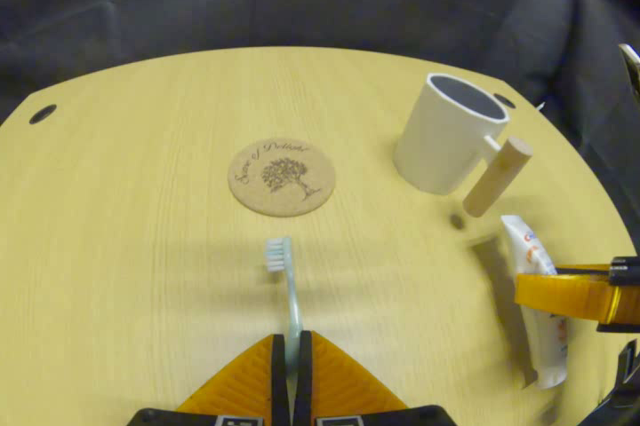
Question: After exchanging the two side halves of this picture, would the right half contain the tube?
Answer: no

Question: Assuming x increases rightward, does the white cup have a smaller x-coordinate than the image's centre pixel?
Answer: no

